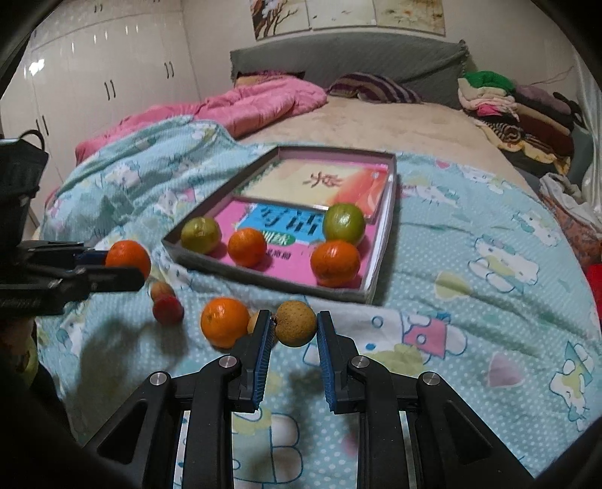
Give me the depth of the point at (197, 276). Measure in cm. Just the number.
20.9

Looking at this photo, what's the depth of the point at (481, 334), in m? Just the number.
0.127

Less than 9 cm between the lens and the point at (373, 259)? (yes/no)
no

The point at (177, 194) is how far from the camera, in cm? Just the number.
35.2

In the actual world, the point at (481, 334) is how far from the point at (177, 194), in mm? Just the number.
444

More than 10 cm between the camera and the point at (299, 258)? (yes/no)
yes

